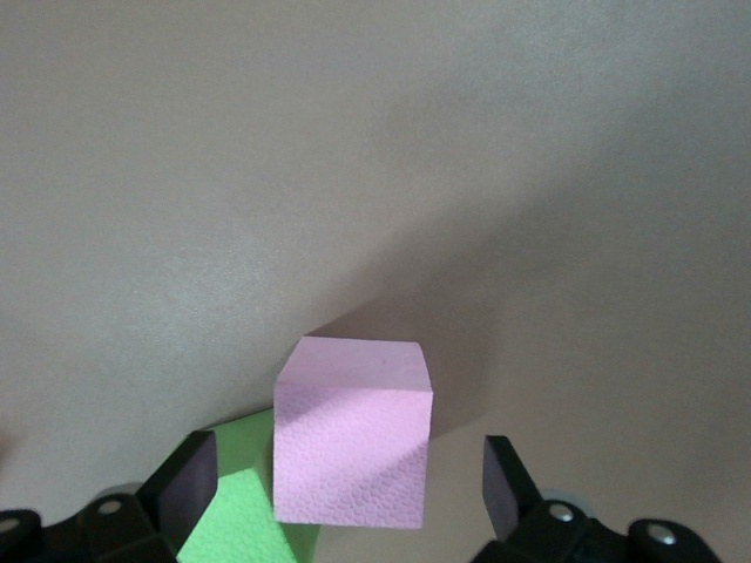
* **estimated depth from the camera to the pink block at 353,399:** 17 cm
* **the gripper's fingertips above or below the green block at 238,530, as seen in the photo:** above
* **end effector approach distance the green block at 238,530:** 2 cm
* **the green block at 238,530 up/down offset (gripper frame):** 4 cm down
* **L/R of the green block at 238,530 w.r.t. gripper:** left
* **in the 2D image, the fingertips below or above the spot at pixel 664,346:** below
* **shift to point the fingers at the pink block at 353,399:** 0 cm right, 2 cm up
